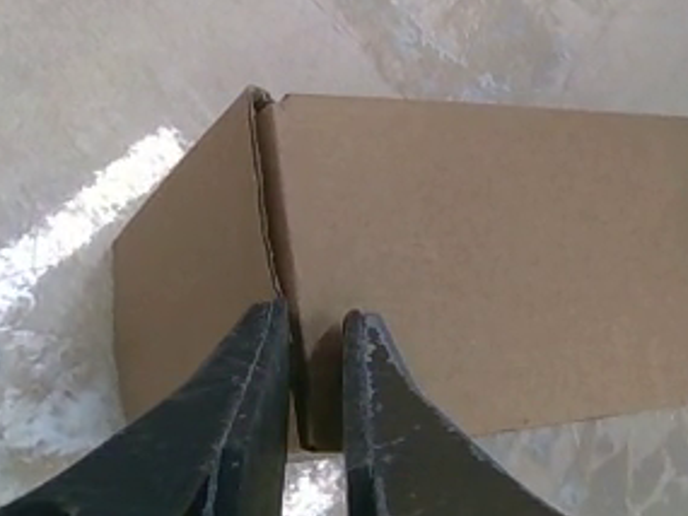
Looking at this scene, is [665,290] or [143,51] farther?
[143,51]

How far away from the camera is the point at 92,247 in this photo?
0.795 ft

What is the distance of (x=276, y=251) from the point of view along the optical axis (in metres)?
0.154

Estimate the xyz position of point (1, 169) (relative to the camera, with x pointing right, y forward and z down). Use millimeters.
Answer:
(-86, 237, -22)

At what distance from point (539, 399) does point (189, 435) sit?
0.279 ft

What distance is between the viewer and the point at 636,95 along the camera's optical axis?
34.3 cm

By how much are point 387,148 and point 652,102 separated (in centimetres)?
21.7

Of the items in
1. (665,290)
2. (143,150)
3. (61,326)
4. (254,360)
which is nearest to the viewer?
(254,360)

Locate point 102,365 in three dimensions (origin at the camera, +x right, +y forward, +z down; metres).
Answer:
(-0.059, 0.236, 0.026)

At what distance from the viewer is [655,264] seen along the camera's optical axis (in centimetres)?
18.3

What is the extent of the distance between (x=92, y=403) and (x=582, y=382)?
12.2cm

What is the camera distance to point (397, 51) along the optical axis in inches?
11.80

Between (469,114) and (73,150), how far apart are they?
0.390 ft

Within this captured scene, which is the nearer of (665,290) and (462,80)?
(665,290)

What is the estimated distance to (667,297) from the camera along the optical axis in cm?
18.2

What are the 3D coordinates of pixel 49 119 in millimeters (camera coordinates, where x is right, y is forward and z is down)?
(-77, 245, -36)

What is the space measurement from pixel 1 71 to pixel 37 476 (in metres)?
0.102

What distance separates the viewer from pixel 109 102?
25.4 centimetres

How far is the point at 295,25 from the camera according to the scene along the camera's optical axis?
28.5 cm

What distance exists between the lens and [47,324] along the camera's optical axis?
23.3 cm

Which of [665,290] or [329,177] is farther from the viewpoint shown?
[665,290]

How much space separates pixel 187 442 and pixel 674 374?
0.116 meters

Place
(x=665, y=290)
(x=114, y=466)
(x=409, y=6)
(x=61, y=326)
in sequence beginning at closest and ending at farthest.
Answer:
(x=114, y=466)
(x=665, y=290)
(x=61, y=326)
(x=409, y=6)
